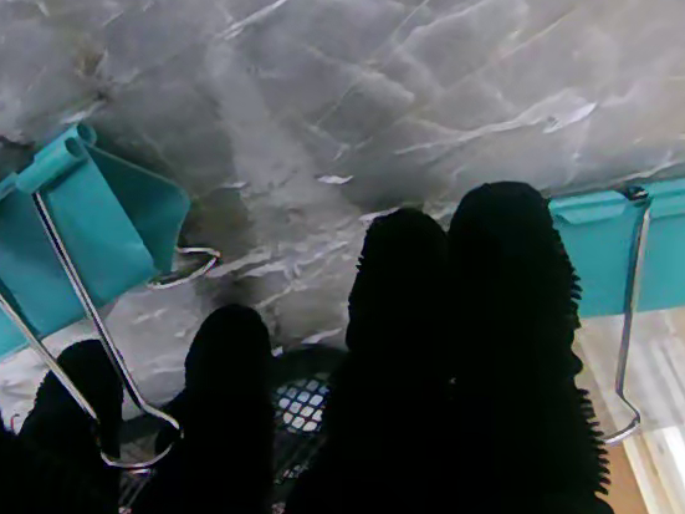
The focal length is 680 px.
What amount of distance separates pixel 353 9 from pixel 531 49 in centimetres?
3.2

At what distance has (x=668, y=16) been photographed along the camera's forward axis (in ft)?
0.376

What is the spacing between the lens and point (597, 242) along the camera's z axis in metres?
0.161

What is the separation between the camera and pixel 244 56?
3.95 inches

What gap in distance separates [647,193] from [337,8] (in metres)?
0.093

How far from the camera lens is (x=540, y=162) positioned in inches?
5.76

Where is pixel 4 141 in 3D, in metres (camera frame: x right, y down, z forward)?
(-0.055, -0.019, 0.102)

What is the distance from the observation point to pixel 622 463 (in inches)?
17.76

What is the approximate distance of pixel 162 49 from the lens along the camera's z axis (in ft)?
0.312

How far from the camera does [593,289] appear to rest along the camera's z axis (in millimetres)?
165

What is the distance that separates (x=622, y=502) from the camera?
0.440 metres

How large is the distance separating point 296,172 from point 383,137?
0.69 inches

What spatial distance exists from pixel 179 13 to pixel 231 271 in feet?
0.267

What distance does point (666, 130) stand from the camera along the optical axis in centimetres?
14.4

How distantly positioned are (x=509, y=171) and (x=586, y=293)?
0.036 metres

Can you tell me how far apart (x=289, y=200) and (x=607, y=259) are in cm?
7.2

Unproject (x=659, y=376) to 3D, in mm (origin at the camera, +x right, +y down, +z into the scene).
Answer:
(132, 50, 326)

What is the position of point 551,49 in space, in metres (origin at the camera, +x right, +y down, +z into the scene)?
(0.032, -0.033, 0.115)
